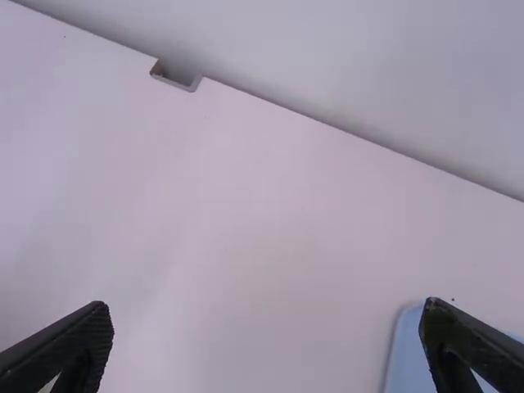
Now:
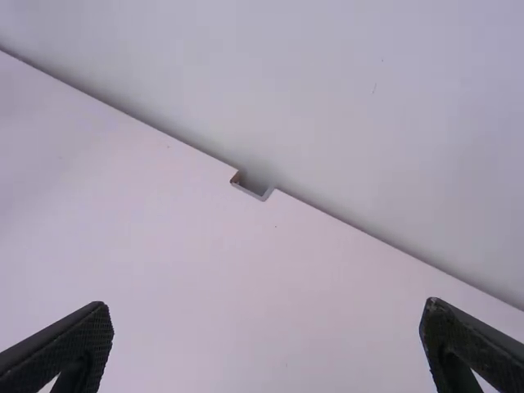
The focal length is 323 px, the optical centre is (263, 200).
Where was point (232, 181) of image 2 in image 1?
[152, 72]
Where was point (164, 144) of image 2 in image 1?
[60, 35]
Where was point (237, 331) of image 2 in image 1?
[181, 231]
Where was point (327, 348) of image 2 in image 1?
[276, 233]
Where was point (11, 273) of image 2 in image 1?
out of view
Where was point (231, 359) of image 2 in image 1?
[178, 258]
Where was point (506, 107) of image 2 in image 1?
out of view
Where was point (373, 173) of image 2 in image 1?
[309, 42]
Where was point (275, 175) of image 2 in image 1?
[202, 62]
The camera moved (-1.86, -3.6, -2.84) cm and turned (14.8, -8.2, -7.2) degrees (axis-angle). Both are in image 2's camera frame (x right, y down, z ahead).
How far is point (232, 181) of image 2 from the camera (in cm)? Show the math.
Match in image 1: (152, 72)
Lens distortion: small
Without the rotation = (152, 72) rotated by (-14.8, 8.2, 7.2) degrees = (217, 155)
Parallax in y = 155 - 181 = -26 px
Pixels from centre = 155 - 200 = -45 px
Depth = (focal length * move down - pixels from centre * move ahead) / parallax = (323 * (-3.6) - (-45) * (-2.84)) / (-26) = (-1162.8 - 127.8) / (-26) = -1290.6 / (-26) = 49.6 cm
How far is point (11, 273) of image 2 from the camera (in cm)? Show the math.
Match in image 1: out of view, so can't triangulate
Depth: about 38.9 cm
